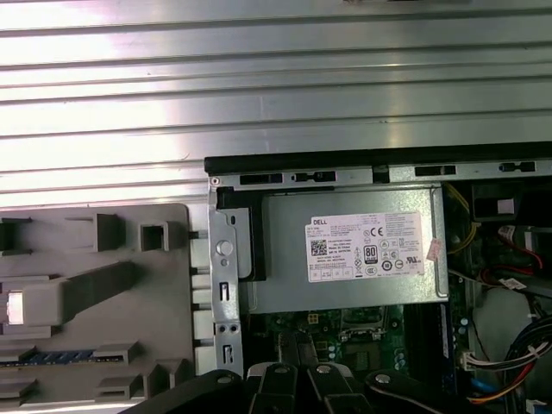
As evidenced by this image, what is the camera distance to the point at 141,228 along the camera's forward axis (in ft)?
1.097

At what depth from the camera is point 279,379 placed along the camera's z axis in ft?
0.338

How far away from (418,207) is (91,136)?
0.351 meters

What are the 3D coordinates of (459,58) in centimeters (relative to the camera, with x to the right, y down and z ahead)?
(21.4, -17.9, 39.5)

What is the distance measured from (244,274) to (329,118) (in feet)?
0.800

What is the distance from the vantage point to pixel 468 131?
0.392 meters

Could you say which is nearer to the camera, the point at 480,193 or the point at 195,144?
the point at 480,193

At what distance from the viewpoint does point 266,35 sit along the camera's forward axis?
1.282 ft

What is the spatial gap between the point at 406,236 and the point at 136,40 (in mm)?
363

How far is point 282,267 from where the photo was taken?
223 mm

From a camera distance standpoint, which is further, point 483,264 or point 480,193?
point 483,264

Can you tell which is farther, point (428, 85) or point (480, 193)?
point (428, 85)

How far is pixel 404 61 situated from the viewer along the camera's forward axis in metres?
0.394

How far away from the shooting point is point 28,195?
0.379m

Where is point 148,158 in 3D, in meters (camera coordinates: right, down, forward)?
(-0.144, -0.060, 0.383)

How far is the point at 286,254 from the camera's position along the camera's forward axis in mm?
223

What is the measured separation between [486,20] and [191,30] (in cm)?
34.6
